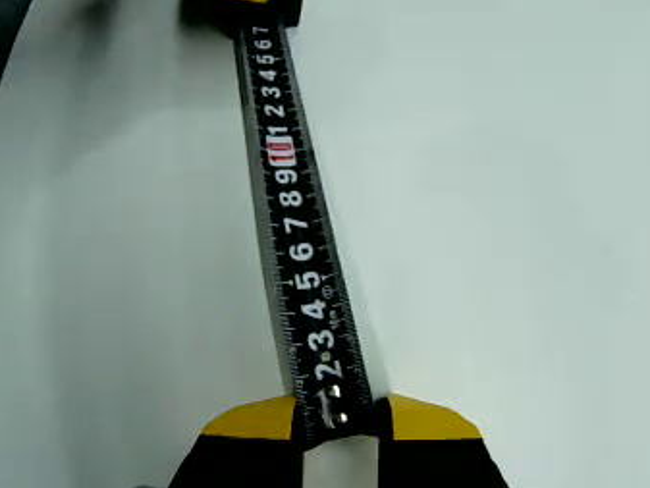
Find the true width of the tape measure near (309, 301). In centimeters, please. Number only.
2.3
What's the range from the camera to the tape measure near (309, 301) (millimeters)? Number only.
119
